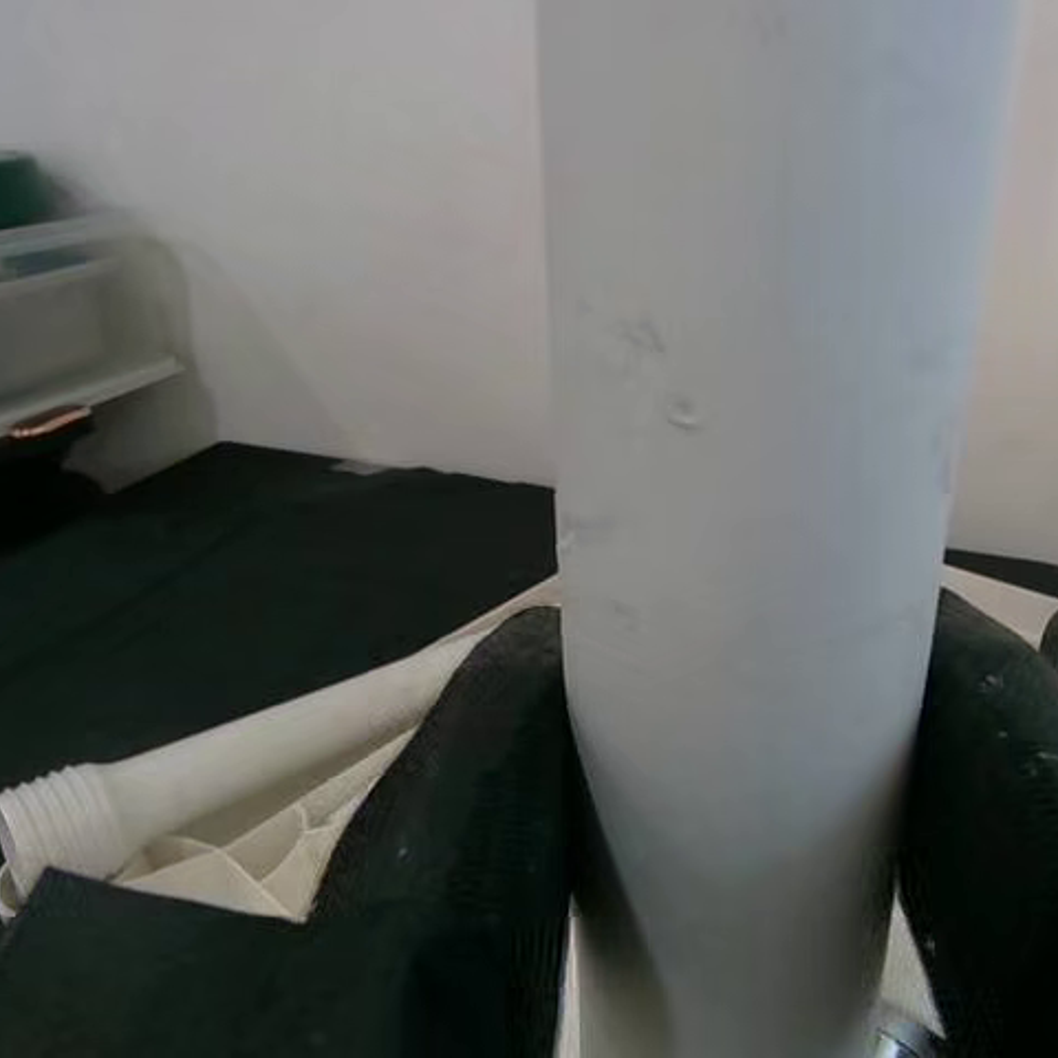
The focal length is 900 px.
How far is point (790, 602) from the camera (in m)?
0.063
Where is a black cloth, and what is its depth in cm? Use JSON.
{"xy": [461, 887], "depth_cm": 5.9}
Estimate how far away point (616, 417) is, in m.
0.063
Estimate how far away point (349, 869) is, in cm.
6.1
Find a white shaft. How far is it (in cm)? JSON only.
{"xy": [770, 166], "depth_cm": 5.6}
